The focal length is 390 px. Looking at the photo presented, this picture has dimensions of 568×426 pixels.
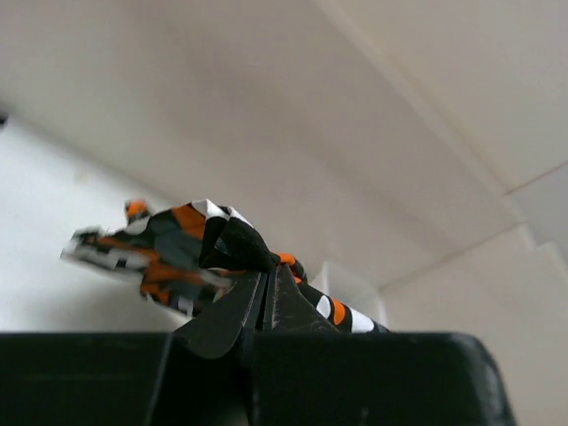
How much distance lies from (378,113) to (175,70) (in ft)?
1.202

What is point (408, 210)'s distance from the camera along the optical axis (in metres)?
0.918

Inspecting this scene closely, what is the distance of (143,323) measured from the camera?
0.699 meters

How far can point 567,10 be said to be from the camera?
63.4 cm

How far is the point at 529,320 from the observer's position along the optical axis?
2.756 feet

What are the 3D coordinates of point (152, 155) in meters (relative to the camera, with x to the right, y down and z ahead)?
(-0.274, -0.118, 0.805)

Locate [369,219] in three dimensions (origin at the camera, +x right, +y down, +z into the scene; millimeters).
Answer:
(210, 18, 948)

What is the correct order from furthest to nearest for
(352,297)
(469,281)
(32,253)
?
(352,297) → (469,281) → (32,253)

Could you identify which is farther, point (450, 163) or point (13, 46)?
point (450, 163)

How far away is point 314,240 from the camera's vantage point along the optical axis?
1.020 meters

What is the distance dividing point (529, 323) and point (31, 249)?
3.272ft

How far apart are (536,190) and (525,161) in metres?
0.097

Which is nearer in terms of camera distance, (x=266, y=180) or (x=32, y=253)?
(x=32, y=253)

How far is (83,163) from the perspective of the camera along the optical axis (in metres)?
0.776

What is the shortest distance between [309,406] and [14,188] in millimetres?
782

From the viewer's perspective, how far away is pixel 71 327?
24.06 inches

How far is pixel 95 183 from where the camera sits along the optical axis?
2.539 ft

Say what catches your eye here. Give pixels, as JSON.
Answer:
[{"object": "fabric", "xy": [188, 246]}]
